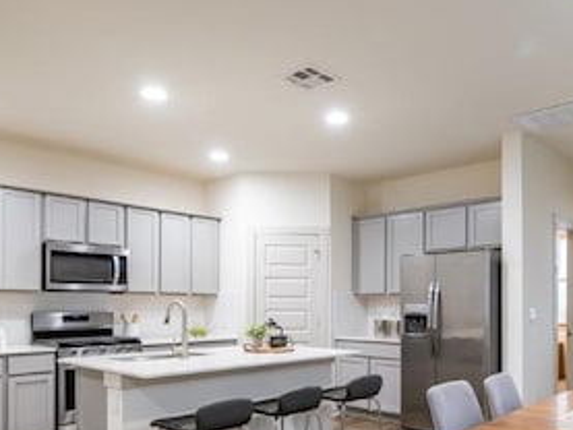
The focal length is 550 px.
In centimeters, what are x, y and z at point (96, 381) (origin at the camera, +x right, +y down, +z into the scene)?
(-116, 105, 336)

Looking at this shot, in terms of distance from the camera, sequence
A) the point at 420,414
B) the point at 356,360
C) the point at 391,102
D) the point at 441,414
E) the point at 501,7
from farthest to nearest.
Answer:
1. the point at 356,360
2. the point at 420,414
3. the point at 391,102
4. the point at 501,7
5. the point at 441,414

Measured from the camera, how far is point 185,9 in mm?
3030

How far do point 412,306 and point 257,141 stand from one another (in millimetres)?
2156

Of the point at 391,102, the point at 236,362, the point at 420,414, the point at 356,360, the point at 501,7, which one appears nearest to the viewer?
the point at 501,7

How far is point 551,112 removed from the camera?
13.8 ft

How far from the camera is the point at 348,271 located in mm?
6371

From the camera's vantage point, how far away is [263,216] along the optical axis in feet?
20.9

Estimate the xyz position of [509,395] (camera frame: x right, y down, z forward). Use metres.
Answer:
(1.21, 0.98, 2.76)

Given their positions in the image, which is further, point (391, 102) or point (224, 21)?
point (391, 102)

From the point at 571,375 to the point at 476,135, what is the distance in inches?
133

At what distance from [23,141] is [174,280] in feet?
6.30

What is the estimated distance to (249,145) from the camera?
5375mm

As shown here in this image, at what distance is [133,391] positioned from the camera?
3.09 metres

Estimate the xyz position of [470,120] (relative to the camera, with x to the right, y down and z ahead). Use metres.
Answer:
(1.52, -0.73, 4.54)

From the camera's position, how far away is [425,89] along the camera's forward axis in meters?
3.94

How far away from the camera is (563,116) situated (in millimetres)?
4266

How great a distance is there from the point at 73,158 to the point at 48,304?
4.85ft

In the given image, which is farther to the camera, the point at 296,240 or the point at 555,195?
the point at 296,240

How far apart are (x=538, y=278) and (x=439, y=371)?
1.25 m

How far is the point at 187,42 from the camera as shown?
3.38 meters

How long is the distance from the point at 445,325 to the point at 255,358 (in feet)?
7.04

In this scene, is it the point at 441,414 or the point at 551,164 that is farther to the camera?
the point at 551,164
